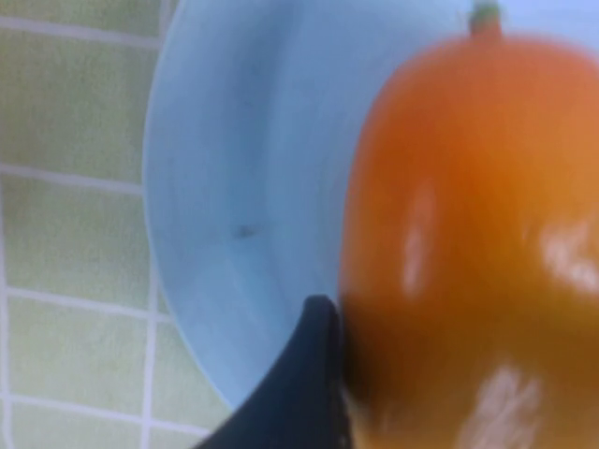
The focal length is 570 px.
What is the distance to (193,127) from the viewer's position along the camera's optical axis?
0.150 m

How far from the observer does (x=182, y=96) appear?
0.481 ft

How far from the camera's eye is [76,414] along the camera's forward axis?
203mm

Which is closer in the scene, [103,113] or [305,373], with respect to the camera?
[305,373]

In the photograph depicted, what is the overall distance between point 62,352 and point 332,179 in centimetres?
11.2

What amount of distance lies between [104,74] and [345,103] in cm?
7.0

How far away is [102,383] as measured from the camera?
0.197 meters

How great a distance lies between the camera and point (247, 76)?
0.145 metres

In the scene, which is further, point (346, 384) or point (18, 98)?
point (18, 98)

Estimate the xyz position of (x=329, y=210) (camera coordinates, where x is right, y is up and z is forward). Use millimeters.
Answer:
(9, 7, 160)

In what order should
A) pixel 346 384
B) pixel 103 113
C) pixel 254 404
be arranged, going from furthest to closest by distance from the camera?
pixel 103 113 → pixel 346 384 → pixel 254 404

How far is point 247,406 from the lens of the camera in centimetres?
7.5

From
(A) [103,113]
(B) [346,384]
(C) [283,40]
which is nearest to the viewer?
(B) [346,384]

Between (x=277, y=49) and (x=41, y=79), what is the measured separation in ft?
0.238

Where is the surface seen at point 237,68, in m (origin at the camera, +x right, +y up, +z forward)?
(-0.015, 0.043, 0.144)

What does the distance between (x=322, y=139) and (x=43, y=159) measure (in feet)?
0.283

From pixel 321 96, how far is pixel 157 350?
0.100 m

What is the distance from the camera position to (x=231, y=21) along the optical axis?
0.139 metres

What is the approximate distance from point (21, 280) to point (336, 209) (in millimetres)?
108

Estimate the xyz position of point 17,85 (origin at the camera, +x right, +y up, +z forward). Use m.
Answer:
(-0.082, 0.044, 0.167)

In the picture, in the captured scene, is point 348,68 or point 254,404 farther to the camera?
point 348,68

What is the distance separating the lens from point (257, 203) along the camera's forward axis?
158mm

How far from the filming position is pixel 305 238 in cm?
16.2
